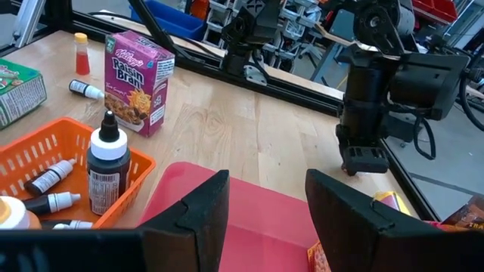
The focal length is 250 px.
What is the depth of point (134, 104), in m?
0.317
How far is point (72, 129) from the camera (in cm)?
25.4
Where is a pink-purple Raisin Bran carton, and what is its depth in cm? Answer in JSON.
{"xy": [137, 78], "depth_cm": 29.3}
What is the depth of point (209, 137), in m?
0.398
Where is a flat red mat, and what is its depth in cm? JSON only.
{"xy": [235, 199], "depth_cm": 27.1}
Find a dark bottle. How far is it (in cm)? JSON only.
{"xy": [107, 170], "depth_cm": 20.4}
